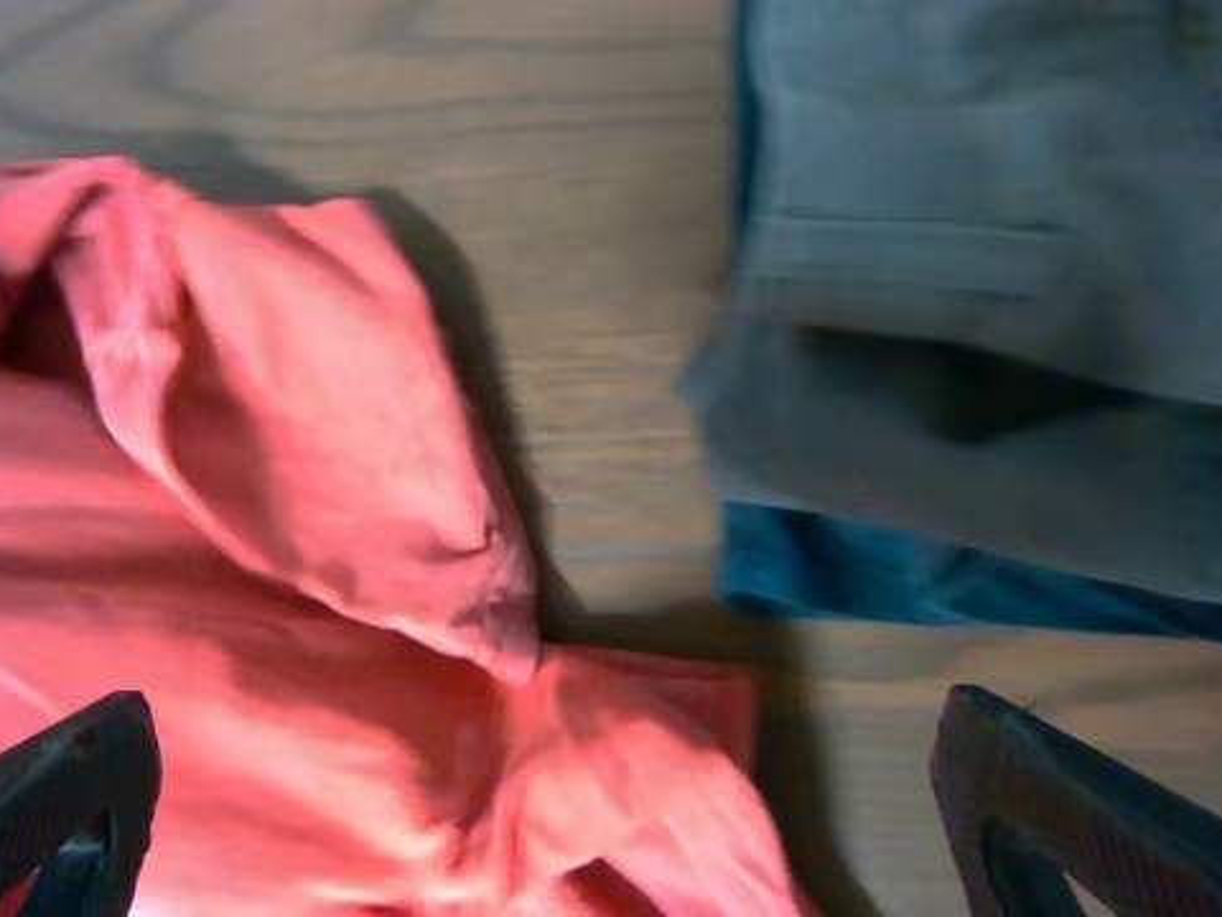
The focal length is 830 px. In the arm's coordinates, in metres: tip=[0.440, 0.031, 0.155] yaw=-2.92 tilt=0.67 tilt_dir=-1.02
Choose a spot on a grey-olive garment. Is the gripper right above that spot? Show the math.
Grey-olive garment: at (1024, 368)
Going straight down, the gripper lands at: (671, 674)
Offset right in the image ≈ 0.077 m
Offset up in the image ≈ 0.063 m
Image right, in the arm's axes = (cos(yaw), sin(yaw)) = (cos(-2.92), sin(-2.92)) = (-0.976, -0.220)
Image up, in the arm's axes = (-sin(yaw), cos(yaw)) = (0.220, -0.976)
Move = offset right × image right + offset up × image up = 0.077 × (-0.976, -0.220) + 0.063 × (0.220, -0.976) = (-0.061, -0.078) m
New position = tip + move = (0.440, 0.031) + (-0.061, -0.078) = (0.379, -0.047) m
Distance to move = √((-0.061)² + (-0.078)²) = 0.099 m
Lined up (within 0.02 m)? 0.099 ≥ 0.02, so no
